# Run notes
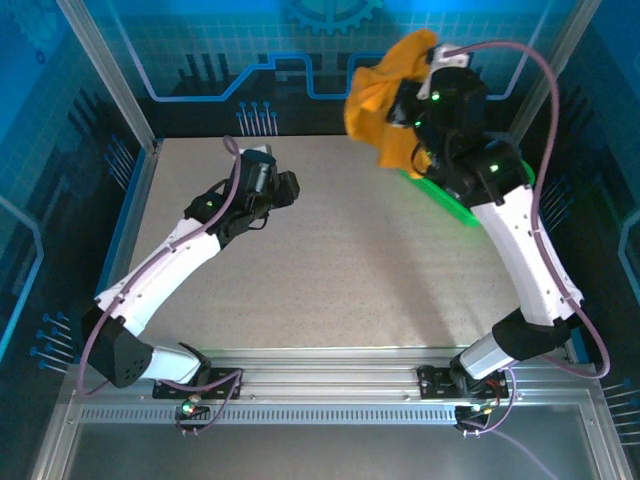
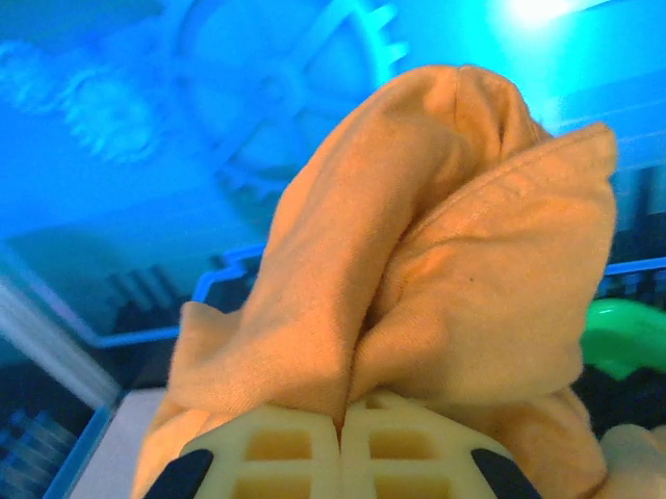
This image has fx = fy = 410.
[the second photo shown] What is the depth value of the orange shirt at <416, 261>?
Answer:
9.9 centimeters
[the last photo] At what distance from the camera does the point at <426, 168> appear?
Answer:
10.2 centimeters
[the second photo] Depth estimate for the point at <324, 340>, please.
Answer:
8.1 centimeters
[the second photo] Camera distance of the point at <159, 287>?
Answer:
66.9 centimeters
